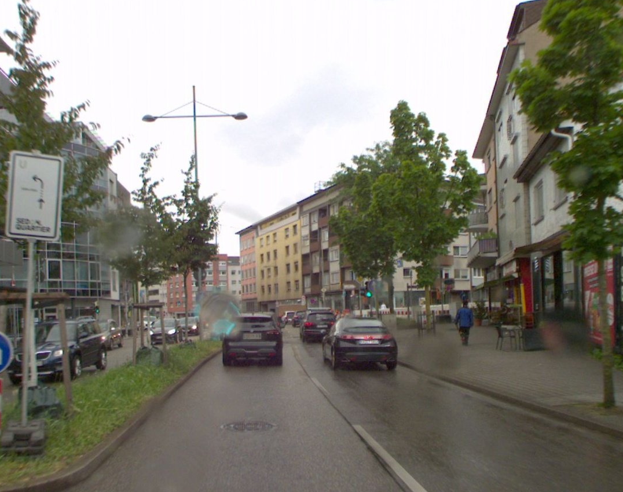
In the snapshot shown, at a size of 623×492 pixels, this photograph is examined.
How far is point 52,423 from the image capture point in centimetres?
563

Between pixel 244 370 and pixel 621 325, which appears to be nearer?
pixel 621 325

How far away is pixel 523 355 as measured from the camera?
16426 mm

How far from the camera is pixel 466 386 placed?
11687 millimetres

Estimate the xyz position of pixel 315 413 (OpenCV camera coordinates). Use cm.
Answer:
(3, 259, 855)

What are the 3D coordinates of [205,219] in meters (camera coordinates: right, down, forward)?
(-3.88, -0.87, 19.90)

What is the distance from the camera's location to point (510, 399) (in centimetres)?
975

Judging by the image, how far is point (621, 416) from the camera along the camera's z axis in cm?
779

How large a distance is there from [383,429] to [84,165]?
4953mm

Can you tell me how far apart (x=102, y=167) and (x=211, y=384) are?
6.07m

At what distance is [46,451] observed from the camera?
5.09 metres

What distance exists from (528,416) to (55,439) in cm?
650

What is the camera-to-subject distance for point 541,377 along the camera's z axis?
38.5ft

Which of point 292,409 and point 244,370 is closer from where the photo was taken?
point 292,409

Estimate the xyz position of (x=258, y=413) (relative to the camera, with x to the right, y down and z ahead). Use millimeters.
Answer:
(-832, 2526, 8265)

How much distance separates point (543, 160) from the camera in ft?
29.5

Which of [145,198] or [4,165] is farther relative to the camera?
[145,198]

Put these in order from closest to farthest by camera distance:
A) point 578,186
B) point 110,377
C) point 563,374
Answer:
1. point 578,186
2. point 110,377
3. point 563,374

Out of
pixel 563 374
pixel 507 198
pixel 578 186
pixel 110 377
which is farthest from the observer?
pixel 507 198

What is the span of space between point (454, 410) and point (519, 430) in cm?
155

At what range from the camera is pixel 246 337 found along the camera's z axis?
629 inches

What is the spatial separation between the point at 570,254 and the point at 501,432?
9.91 feet

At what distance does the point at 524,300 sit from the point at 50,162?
90.1 ft
